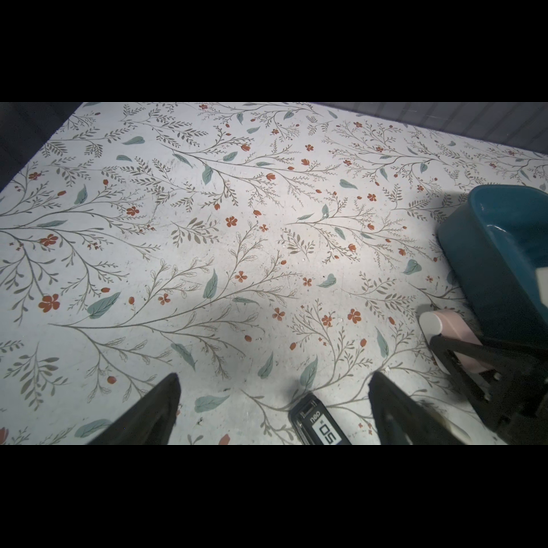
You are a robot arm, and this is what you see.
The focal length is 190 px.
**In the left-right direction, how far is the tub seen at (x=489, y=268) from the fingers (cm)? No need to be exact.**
right: 26 cm

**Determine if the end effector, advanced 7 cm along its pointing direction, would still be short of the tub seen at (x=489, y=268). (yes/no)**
yes

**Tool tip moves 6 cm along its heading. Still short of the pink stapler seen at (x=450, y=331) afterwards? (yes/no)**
yes

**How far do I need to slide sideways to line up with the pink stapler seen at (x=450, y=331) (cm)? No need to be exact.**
right: 19 cm

